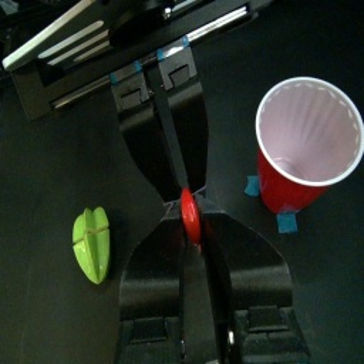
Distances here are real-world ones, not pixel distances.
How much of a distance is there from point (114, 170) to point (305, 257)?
0.933 ft

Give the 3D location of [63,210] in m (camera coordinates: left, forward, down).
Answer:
(0.183, 0.339, 0.035)

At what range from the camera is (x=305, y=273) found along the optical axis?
0.27m

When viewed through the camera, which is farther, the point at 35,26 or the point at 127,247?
the point at 35,26

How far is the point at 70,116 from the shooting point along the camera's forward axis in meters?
0.41

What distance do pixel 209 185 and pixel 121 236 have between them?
5.34 inches

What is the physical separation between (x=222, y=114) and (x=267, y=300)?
1.046 feet

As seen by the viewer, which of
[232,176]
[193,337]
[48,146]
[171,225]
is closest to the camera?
[171,225]

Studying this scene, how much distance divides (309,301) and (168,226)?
0.23 metres

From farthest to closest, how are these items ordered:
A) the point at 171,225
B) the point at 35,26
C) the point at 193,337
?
the point at 35,26, the point at 193,337, the point at 171,225

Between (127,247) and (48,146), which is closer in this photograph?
(127,247)

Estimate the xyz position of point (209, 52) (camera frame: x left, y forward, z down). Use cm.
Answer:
(-5.1, 42.7, -18.6)

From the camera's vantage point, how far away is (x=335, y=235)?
0.28 m

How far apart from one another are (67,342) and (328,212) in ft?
1.16

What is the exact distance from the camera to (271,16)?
1.448 ft

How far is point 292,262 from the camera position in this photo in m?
0.27

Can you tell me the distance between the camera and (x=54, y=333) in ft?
0.91

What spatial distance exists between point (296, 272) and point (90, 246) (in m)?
0.25

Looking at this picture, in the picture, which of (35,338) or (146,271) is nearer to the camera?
(146,271)

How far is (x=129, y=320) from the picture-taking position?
0.07 m

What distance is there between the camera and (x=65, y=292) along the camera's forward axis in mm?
293

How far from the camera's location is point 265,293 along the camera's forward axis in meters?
0.07

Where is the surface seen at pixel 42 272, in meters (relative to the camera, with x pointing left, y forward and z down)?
(0.197, 0.308, 0.095)
